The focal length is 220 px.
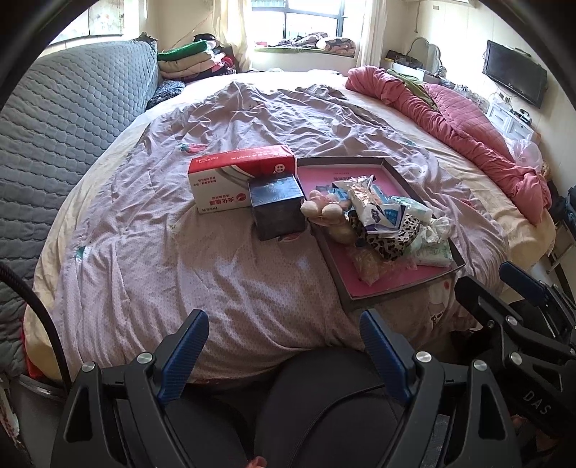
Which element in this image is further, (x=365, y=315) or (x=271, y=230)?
(x=271, y=230)

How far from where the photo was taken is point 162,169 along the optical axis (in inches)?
17.91

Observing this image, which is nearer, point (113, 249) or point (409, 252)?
point (409, 252)

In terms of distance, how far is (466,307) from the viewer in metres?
0.099

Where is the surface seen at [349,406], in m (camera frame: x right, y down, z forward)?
(0.059, 0.146, 0.165)

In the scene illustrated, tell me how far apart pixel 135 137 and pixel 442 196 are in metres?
0.990

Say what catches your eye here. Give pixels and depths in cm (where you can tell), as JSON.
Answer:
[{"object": "rolled pink quilt", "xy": [475, 144]}, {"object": "pink plush toy", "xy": [324, 211], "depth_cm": 26.3}, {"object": "pink floor", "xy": [392, 284], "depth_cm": 27.9}, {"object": "red-and-white tissue box", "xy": [234, 178], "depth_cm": 33.5}, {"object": "grey quilted headboard", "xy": [54, 137]}, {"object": "leopard-print cloth", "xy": [392, 241], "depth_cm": 24.6}]

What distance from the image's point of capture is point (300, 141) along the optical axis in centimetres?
53.5

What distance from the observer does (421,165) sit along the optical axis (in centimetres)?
48.7

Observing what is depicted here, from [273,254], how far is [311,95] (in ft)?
2.650

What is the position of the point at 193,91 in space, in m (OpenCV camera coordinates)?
(-0.564, -0.977, 1.002)

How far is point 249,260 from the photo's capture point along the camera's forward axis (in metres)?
0.308

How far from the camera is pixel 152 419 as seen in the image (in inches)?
1.62

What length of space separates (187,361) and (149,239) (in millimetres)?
308

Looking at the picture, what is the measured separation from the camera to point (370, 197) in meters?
0.259

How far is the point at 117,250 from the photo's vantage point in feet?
0.979

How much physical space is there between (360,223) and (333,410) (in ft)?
0.705

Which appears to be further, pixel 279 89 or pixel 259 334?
pixel 279 89
